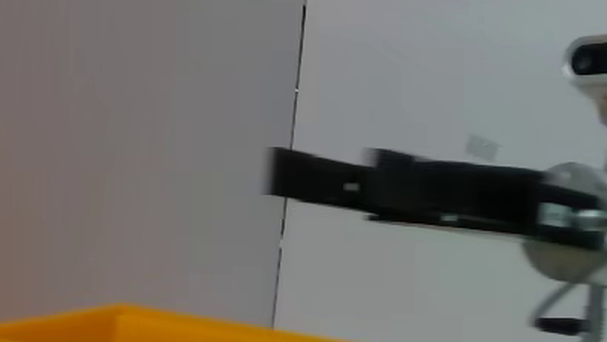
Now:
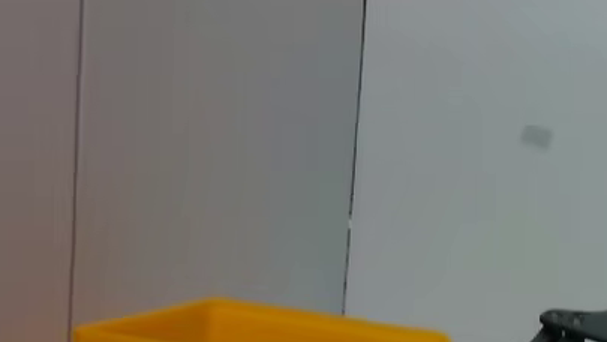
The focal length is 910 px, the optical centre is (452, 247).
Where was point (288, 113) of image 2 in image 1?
[216, 111]
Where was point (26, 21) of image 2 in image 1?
out of view
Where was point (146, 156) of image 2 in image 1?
[50, 147]
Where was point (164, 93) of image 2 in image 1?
[73, 79]
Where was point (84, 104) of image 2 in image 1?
out of view
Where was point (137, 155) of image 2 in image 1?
[39, 144]
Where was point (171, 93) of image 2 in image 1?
[82, 80]
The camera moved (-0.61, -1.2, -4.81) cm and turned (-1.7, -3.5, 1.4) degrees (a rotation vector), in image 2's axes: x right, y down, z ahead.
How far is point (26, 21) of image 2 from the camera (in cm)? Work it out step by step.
Match in image 1: out of view, so can't triangulate
Estimated depth: about 56.5 cm
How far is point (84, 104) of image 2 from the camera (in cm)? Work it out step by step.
Match in image 1: out of view, so can't triangulate
Estimated depth: about 61.6 cm
